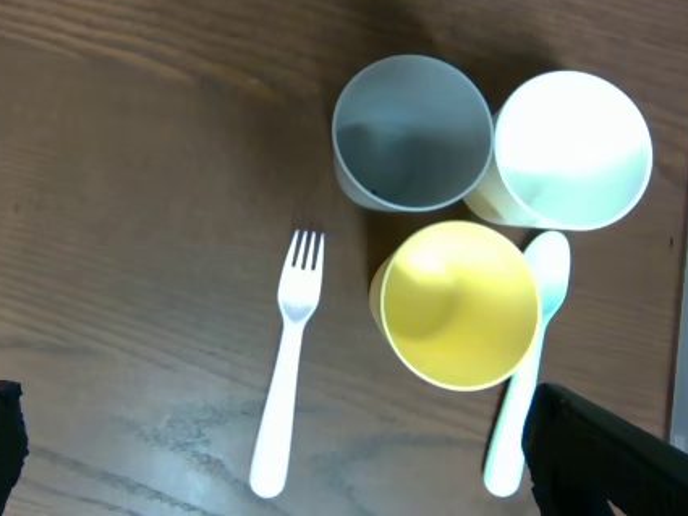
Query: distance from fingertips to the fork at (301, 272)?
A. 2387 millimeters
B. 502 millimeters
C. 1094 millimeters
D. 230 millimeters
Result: D
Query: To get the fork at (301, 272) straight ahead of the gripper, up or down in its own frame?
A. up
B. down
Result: B
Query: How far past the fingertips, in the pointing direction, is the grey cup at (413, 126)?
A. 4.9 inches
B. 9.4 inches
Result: B
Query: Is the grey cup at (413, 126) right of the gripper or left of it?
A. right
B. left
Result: A
